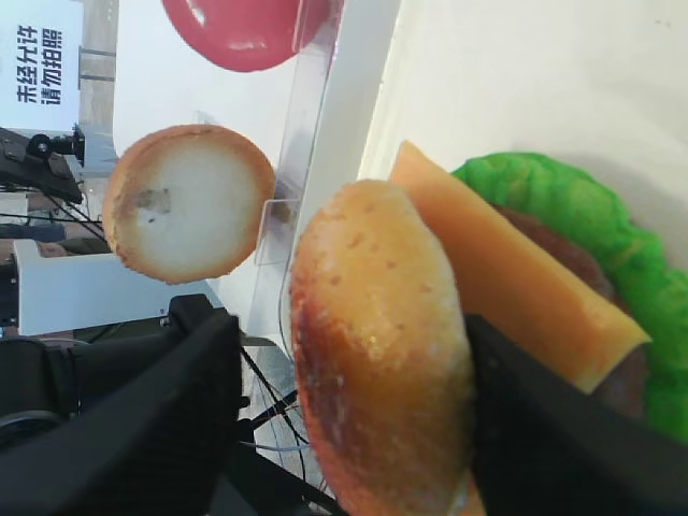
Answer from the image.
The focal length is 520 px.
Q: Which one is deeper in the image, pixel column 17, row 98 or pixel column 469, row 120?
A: pixel column 17, row 98
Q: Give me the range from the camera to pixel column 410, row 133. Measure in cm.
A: 23.2
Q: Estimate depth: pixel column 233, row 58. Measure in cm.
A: 25.4
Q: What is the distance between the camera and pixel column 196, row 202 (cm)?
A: 28.7
